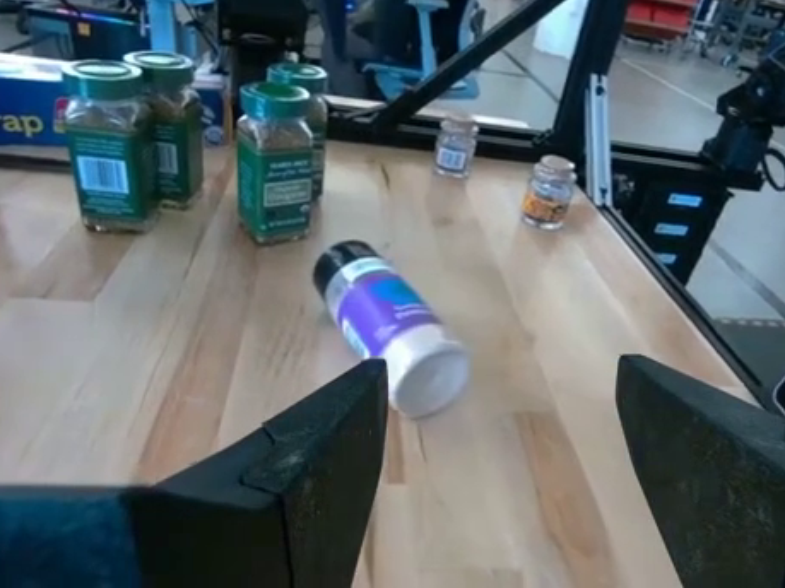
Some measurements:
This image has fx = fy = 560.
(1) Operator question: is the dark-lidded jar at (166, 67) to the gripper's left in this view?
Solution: Yep
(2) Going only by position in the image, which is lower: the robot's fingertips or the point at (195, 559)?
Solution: The point at (195, 559)
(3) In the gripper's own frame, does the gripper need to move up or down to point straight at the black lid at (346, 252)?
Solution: Down
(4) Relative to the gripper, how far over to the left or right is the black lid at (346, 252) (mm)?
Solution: 70 mm to the left
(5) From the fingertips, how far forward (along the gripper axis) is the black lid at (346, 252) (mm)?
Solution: 220 mm
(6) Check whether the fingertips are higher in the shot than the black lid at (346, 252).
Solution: Nope
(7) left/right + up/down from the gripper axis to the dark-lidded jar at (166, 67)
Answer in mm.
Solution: 203 mm to the left; 67 mm up
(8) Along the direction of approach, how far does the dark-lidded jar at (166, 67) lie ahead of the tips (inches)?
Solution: 12.1 in
